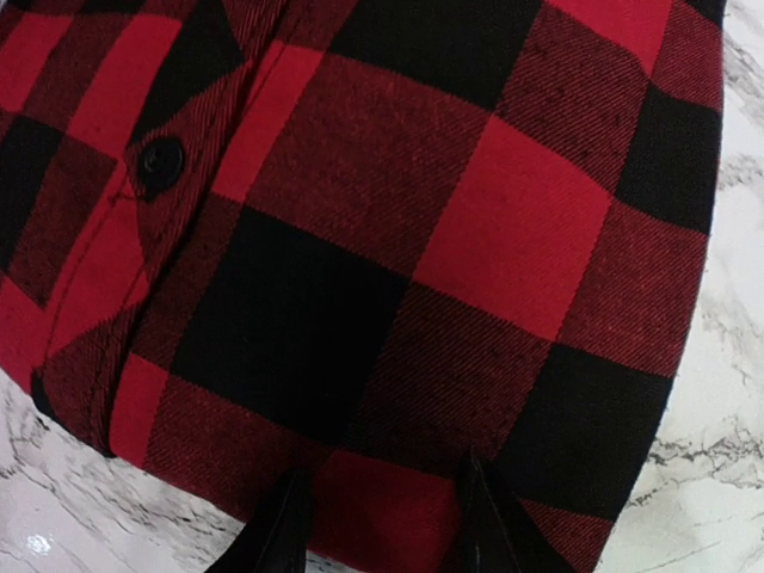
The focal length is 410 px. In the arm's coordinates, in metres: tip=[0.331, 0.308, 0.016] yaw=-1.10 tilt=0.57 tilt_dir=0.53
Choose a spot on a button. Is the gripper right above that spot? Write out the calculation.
Button: pixel (162, 158)
Spot straight below the gripper: (376, 491)
Gap right in the picture ≈ -0.051 m
Gap up in the picture ≈ 0.082 m
Picture right, in the arm's axes = (cos(yaw), sin(yaw)) = (cos(-1.10), sin(-1.10)) = (0.454, -0.891)
Picture up, in the arm's axes = (-sin(yaw), cos(yaw)) = (0.891, 0.454)
Move = gap right × picture right + gap up × picture up = -0.051 × (0.454, -0.891) + 0.082 × (0.891, 0.454) = (0.050, 0.083) m
Target = tip + move = (0.331, 0.308) + (0.050, 0.083) = (0.381, 0.391) m
Distance to move = √(0.050² + 0.083²) = 0.097 m
Lined up (within 0.02 m)? 0.097 ≥ 0.02, so no
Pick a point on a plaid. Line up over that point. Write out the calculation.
Plaid: pixel (423, 250)
Spot straight below the gripper: (376, 491)
Gap right in the picture ≈ 0.011 m
Gap up in the picture ≈ 0.059 m
Picture right, in the arm's axes = (cos(yaw), sin(yaw)) = (cos(-1.10), sin(-1.10)) = (0.454, -0.891)
Picture up, in the arm's axes = (-sin(yaw), cos(yaw)) = (0.891, 0.454)
Move = gap right × picture right + gap up × picture up = 0.011 × (0.454, -0.891) + 0.059 × (0.891, 0.454) = (0.058, 0.017) m
Target = tip + move = (0.331, 0.308) + (0.058, 0.017) = (0.389, 0.325) m
Distance to move = √(0.058² + 0.017²) = 0.060 m
Already lined up (within 0.02 m)? 0.060 ≥ 0.02, so no
